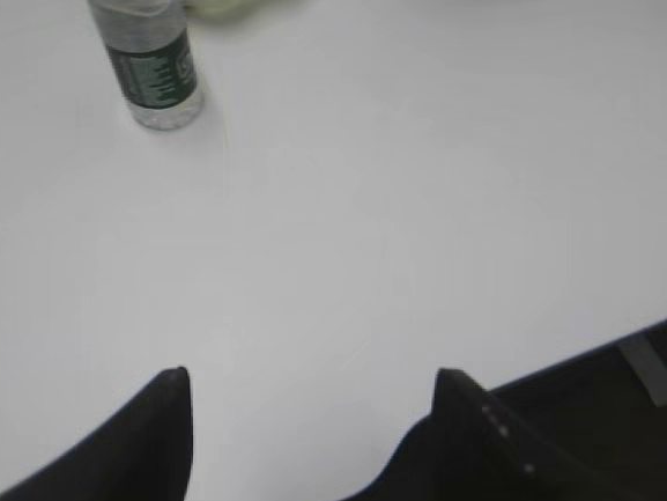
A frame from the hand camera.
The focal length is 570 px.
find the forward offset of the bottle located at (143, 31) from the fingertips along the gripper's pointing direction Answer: 292 millimeters.
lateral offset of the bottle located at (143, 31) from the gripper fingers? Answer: Left: 102 millimeters.
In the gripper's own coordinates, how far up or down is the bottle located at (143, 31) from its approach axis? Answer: Up: 76 millimeters.
